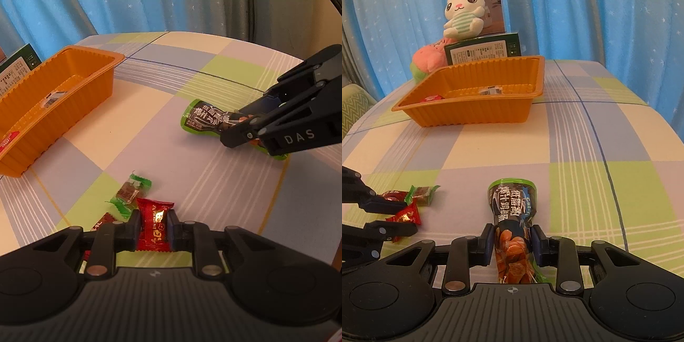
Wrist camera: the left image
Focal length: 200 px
**For my depth test, please say which of the green candy at (128,194) and the red candy at (154,226) is the farther object. Tell me briefly.**
Probably the green candy.

**For my depth test, please say which of the point at (13,244) and the point at (53,307) is the farther object. Tell me briefly.**
Probably the point at (13,244).

**For my depth test, please say which of the point at (103,64) and the point at (10,154) is the farther object. Tell me briefly.**
Probably the point at (103,64).

**For my depth test, please say which of the point at (173,28) and the point at (180,76) is the farther object. Tell me briefly.**
Probably the point at (173,28).

**Distance of the point at (153,104) from the lens? Tell me briefly.**
Close to 10.4 inches.

**I'm wondering how far the green candy at (128,194) is from the red candy at (154,226). Tell me briefly.**
Approximately 1.8 inches.

